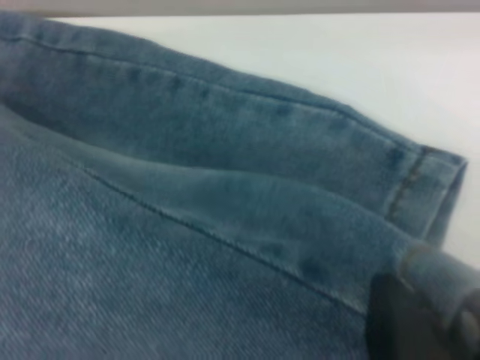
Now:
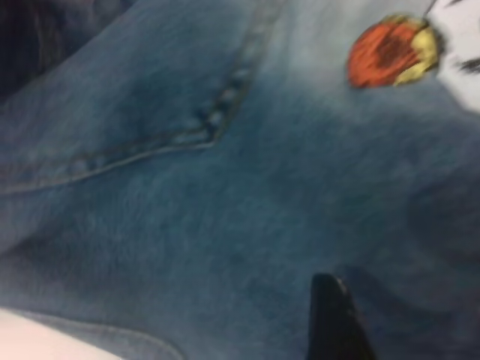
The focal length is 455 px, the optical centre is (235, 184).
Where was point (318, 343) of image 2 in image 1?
on the gripper
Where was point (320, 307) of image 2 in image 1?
on the gripper
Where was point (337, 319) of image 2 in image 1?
on the gripper
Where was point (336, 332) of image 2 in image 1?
on the gripper
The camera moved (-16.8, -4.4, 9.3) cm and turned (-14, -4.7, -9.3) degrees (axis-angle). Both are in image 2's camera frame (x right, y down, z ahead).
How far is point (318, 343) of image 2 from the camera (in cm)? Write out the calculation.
Same point in image 1: it moves with the camera, so can't triangulate
Depth: about 9.0 cm
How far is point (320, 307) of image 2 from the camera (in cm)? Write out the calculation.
Same point in image 1: it moves with the camera, so can't triangulate
Depth: about 10.5 cm
